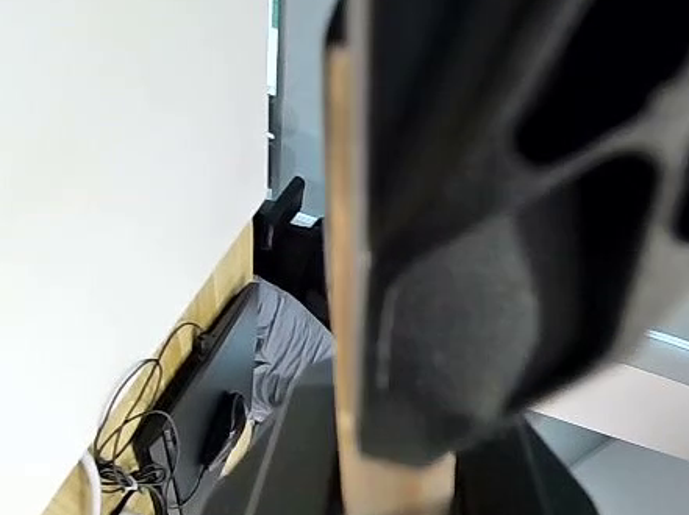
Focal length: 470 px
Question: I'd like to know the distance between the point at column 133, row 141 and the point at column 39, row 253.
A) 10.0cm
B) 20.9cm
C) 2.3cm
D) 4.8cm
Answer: A)

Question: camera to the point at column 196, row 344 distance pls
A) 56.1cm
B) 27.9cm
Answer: A)

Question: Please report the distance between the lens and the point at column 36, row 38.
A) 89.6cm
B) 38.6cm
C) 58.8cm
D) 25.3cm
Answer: D)

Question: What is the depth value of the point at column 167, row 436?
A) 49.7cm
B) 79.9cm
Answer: A)

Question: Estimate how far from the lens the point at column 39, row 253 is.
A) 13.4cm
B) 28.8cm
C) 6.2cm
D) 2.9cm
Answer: B)

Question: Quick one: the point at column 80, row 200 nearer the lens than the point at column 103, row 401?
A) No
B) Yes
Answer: B)

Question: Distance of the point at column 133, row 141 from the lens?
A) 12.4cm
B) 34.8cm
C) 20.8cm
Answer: B)

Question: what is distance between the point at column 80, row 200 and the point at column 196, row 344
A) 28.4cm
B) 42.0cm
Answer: A)

